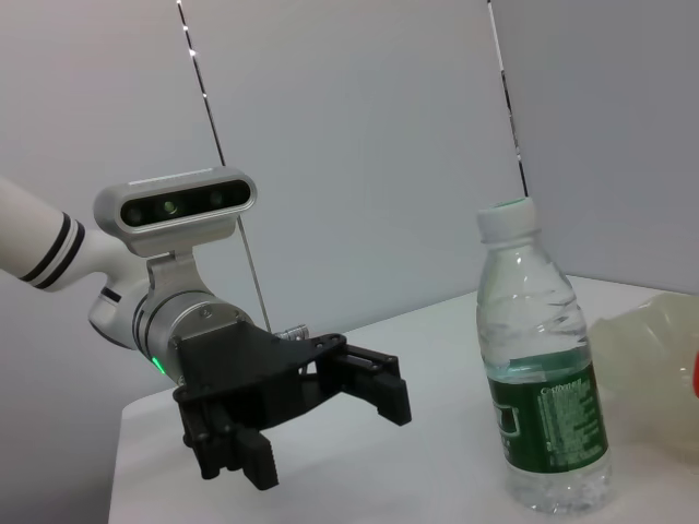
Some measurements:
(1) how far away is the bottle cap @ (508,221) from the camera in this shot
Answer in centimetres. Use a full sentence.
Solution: From the viewpoint of this photo, the bottle cap @ (508,221) is 36.1 cm away.
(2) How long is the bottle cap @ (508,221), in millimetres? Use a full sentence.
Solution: Physically, the bottle cap @ (508,221) is about 31 mm in length.
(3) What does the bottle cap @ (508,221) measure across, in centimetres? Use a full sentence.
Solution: The real width of the bottle cap @ (508,221) is roughly 2.0 cm.
